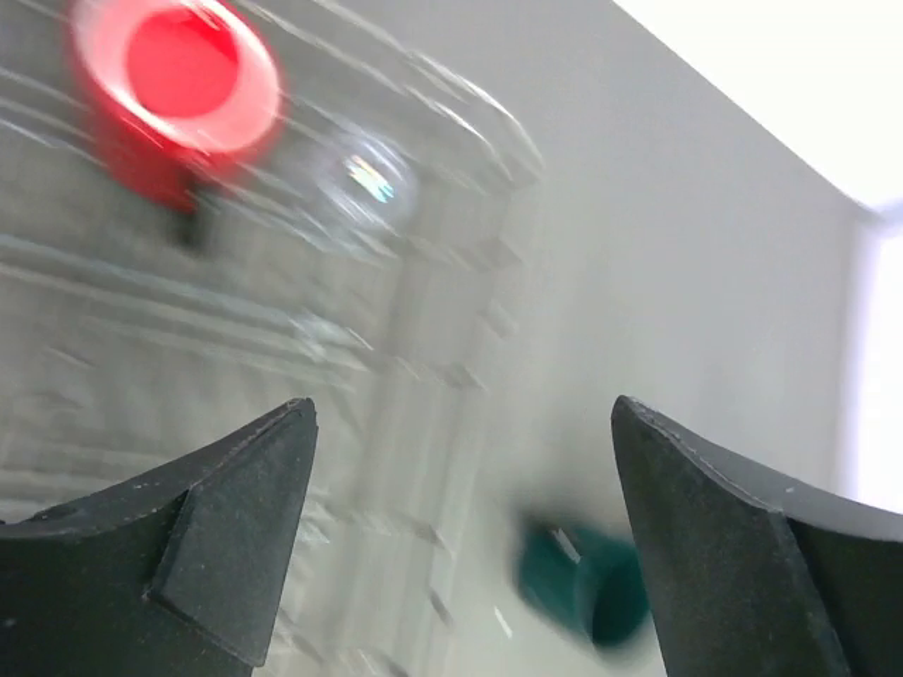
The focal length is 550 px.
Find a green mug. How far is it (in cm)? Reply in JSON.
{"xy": [579, 574], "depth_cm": 39.3}
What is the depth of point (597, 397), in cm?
51.8
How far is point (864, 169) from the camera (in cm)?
77.6
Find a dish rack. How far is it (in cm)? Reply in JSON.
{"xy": [146, 346], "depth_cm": 31.8}
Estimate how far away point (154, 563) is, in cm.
7.5
